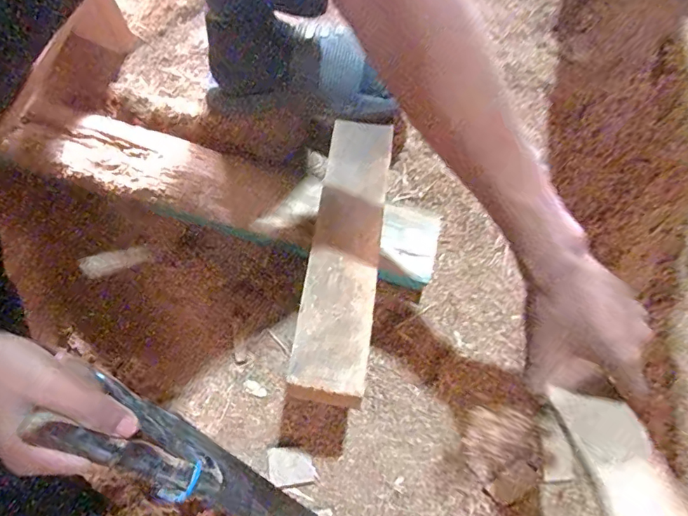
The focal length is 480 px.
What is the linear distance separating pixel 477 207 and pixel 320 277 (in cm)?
25.7

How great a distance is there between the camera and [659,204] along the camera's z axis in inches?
24.79

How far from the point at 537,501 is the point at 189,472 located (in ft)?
1.269

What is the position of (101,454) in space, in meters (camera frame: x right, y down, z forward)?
(-0.153, 0.124, 0.292)

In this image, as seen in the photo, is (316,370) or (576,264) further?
(316,370)

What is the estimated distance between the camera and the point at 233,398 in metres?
0.537

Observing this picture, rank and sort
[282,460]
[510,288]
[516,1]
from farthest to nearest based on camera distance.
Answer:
[516,1] > [510,288] > [282,460]

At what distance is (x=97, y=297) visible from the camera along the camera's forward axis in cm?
55.4

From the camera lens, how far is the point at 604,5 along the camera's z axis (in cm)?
68.6

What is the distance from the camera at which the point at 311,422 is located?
1.760 ft

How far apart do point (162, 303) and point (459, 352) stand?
0.355 m

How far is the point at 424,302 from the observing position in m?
0.588

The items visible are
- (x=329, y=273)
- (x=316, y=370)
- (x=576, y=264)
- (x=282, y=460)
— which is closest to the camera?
(x=576, y=264)

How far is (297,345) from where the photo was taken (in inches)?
16.27

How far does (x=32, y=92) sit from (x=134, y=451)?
48.0 cm

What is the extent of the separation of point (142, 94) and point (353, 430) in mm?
498

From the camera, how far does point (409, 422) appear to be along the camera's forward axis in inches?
21.59

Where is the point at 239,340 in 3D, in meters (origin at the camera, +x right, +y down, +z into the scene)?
(-0.124, 0.097, 0.558)

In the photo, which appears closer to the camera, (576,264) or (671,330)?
(576,264)

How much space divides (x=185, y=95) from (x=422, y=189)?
0.337 m

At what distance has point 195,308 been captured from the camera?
565 mm

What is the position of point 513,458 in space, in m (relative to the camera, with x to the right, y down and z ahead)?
(0.182, 0.218, 0.538)
